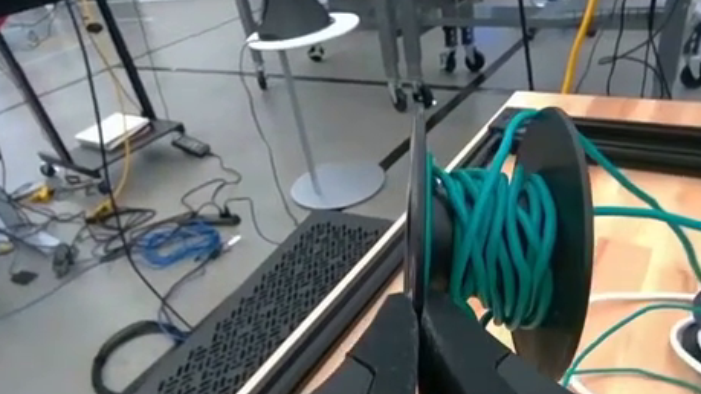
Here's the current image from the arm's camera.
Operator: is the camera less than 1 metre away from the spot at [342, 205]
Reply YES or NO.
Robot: NO
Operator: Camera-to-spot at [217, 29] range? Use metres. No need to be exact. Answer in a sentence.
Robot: The spot at [217, 29] lies at roughly 4.8 metres from the camera.
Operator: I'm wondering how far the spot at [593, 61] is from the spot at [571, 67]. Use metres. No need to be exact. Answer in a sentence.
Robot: The Euclidean distance from the spot at [571, 67] to the spot at [593, 61] measures 1.7 metres.
